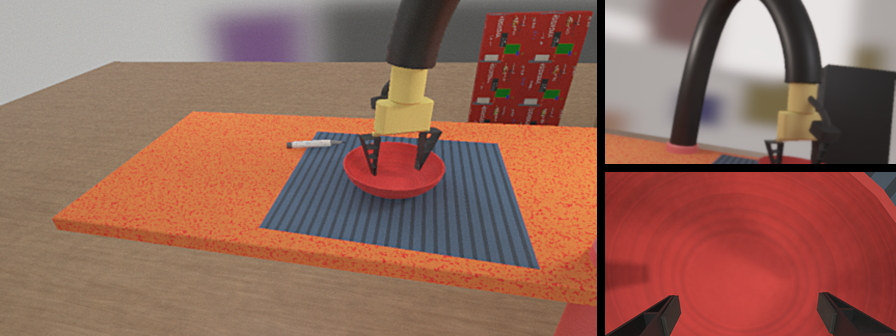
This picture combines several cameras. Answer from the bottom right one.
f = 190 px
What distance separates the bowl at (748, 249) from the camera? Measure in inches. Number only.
4.9
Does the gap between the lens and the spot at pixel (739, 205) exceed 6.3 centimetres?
yep
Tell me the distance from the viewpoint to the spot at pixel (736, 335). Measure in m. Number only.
0.152
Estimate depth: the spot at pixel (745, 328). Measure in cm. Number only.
14.9
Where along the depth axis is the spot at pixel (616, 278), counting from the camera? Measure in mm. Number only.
117
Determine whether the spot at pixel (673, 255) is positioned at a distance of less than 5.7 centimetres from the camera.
nope
